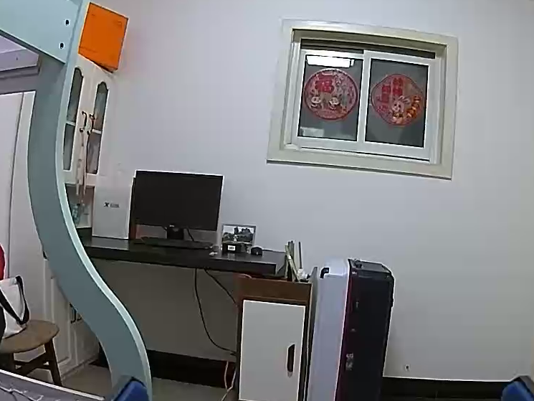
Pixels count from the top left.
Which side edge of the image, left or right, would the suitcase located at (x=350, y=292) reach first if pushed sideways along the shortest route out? right
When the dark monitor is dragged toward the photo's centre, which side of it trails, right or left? left
